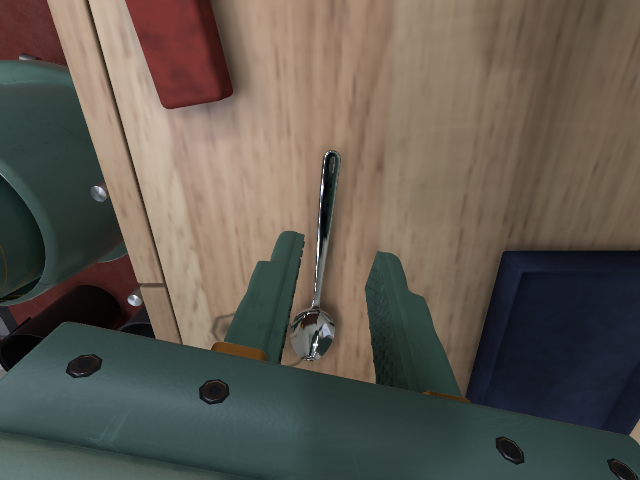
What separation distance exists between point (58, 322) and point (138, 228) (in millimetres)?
1106

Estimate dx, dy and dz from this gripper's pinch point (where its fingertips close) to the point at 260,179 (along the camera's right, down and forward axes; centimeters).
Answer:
(-3.9, -4.2, 3.3)

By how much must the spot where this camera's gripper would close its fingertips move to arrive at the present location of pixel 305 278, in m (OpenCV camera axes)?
(-0.016, 0.014, 0.062)

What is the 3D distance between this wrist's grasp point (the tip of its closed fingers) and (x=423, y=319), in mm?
52

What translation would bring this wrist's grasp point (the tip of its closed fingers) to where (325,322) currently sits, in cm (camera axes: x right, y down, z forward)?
(-0.3, 4.4, 7.2)

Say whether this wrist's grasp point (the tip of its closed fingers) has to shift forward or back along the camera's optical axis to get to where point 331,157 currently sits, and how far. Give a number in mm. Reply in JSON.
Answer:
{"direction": "forward", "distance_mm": 23}

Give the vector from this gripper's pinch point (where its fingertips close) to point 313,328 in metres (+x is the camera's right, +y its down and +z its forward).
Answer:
(-0.011, 0.049, 0.077)

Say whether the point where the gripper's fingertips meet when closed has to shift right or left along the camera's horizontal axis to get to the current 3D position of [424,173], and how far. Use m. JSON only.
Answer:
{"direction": "right", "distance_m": 0.048}

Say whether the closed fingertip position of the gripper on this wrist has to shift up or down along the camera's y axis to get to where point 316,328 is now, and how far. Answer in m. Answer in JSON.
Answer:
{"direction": "down", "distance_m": 0.049}

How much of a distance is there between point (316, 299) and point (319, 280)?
0.012m

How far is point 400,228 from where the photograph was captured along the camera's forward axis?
19.6 centimetres

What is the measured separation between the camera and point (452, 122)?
168 mm

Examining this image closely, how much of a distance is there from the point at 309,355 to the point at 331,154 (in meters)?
0.136

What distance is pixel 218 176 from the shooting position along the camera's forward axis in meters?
0.185

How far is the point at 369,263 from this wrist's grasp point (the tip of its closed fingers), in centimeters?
6.0

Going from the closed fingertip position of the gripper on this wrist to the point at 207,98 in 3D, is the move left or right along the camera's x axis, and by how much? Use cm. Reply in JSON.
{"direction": "left", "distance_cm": 5.5}

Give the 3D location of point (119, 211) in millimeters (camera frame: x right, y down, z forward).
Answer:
(-115, -16, 199)

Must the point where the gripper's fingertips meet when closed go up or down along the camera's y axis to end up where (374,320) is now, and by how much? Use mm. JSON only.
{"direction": "down", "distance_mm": 20}

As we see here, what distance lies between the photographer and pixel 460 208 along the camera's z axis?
18.9 cm

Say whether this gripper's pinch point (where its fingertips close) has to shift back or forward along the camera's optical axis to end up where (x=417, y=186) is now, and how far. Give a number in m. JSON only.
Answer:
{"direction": "forward", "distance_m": 0.032}
